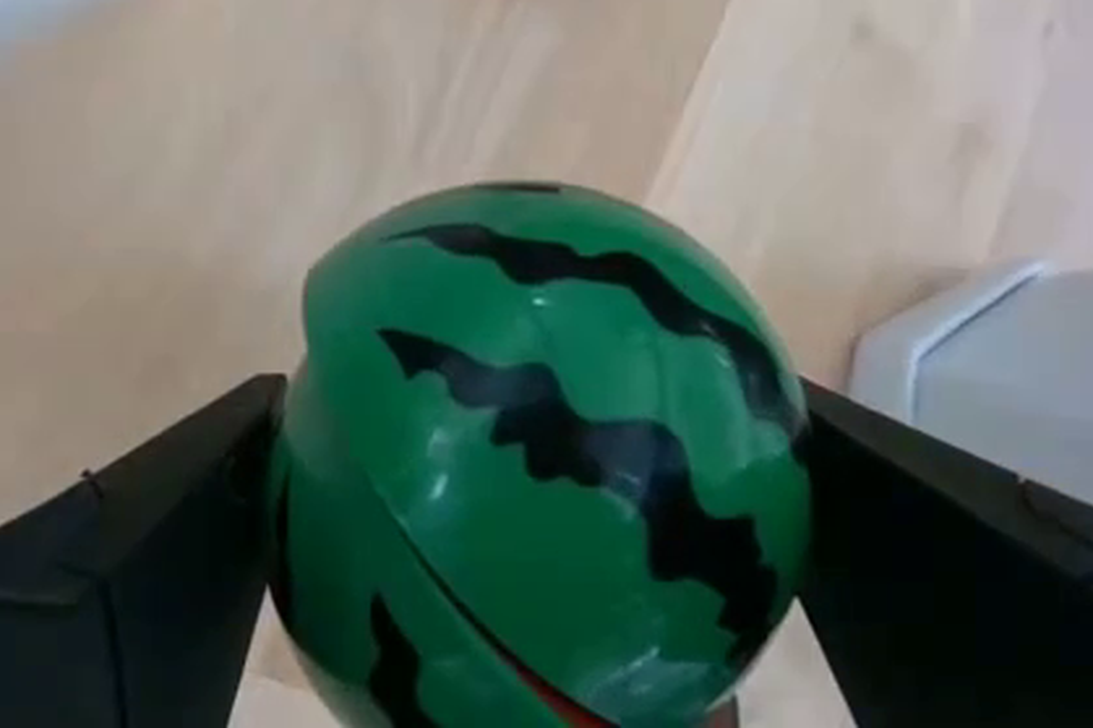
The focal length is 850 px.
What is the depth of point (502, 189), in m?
0.090
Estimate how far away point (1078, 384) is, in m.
0.213
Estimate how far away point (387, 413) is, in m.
0.073
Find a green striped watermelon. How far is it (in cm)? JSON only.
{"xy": [543, 452], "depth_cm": 7.0}
